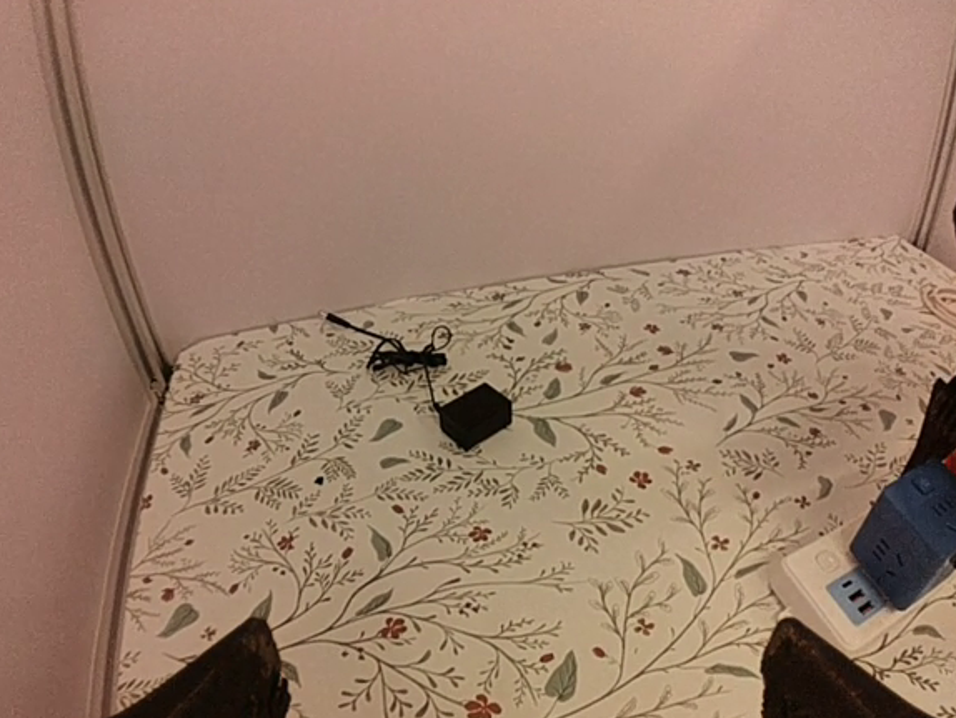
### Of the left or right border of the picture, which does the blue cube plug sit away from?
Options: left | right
left

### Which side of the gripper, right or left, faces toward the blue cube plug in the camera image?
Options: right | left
right

